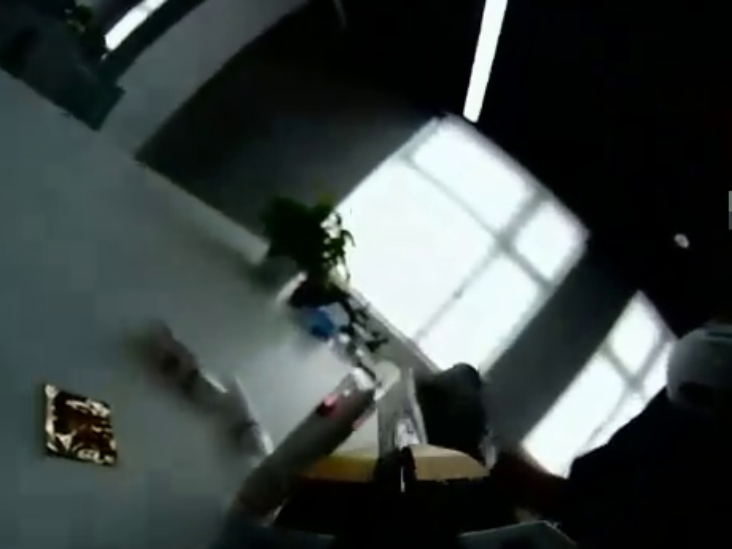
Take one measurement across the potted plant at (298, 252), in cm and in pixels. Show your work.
Actual size: about 27.5 cm
Edge pixels: (268, 252), (346, 252)
Size in pixels = 346 - 268 = 78 px
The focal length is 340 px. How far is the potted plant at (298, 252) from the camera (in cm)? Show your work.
Depth = focal length * actual size / size in pixels = 340 * 27.5 / 78 = 119.9 cm
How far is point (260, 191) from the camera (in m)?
2.59
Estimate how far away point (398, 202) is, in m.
2.62
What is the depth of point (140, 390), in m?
0.25
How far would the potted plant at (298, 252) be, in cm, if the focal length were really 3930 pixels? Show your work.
Depth = focal length * actual size / size in pixels = 3930 * 27.5 / 78 = 1385.6 cm
